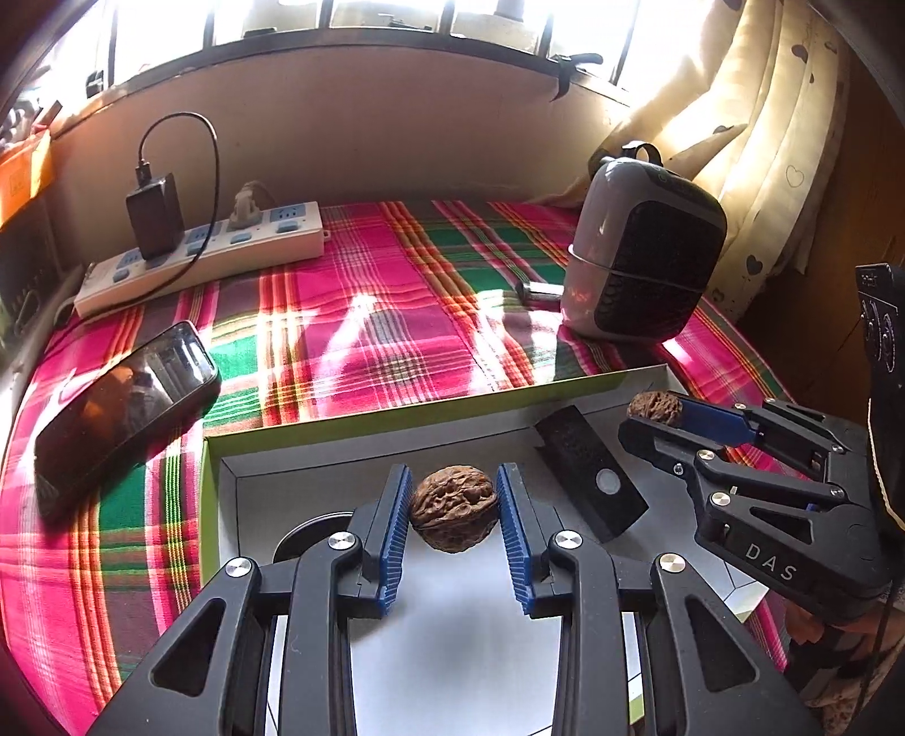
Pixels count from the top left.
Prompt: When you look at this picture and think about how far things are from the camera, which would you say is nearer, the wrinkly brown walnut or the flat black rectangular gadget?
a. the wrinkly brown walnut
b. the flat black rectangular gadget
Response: a

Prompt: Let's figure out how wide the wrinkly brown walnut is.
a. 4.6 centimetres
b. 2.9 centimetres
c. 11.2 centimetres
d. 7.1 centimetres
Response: b

